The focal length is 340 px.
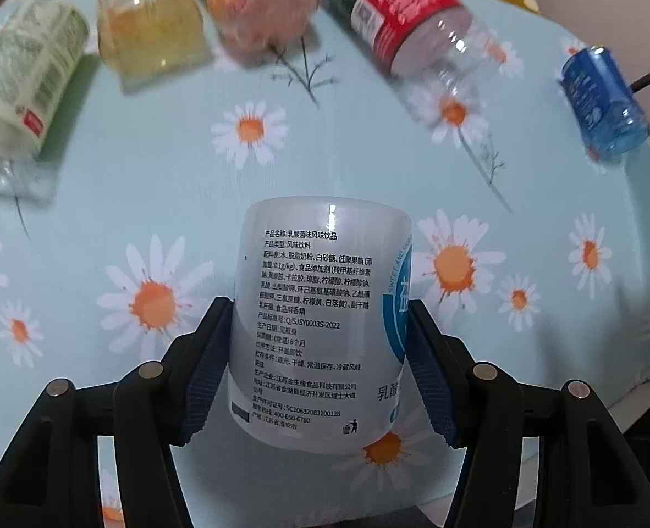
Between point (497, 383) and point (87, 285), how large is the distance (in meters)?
0.172

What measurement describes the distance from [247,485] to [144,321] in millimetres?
94

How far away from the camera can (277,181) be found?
0.163 m

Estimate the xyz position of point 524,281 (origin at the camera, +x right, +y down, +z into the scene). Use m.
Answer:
(0.122, 0.014, 0.183)

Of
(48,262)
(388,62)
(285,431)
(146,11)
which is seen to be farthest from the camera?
(388,62)

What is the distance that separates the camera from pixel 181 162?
6.12 inches

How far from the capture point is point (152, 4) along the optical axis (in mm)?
113

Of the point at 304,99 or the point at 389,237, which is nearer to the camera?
the point at 389,237

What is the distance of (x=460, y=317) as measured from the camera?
0.171m

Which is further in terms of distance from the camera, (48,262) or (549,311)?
(549,311)

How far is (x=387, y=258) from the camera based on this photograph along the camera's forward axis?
8.7 centimetres

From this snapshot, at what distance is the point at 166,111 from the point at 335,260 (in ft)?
0.464

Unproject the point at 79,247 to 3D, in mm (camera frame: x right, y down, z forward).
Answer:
(-124, -4, 139)

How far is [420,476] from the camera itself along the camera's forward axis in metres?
0.152

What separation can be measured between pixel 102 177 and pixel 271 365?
0.138 metres

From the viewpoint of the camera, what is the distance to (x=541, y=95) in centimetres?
21.7

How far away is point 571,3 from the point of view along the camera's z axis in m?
0.459
